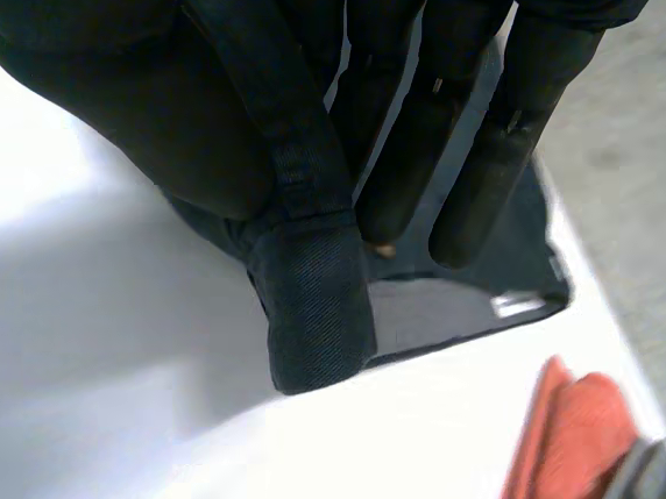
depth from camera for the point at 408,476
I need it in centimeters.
It's about 23.8 cm away.

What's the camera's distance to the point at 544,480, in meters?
I'd estimate 0.273 m.

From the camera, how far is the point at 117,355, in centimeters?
16.0 cm or so.

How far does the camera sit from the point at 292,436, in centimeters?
Close to 19.8 cm.

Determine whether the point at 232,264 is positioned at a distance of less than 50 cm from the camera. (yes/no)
Yes.

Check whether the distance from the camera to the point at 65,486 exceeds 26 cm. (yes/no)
No.

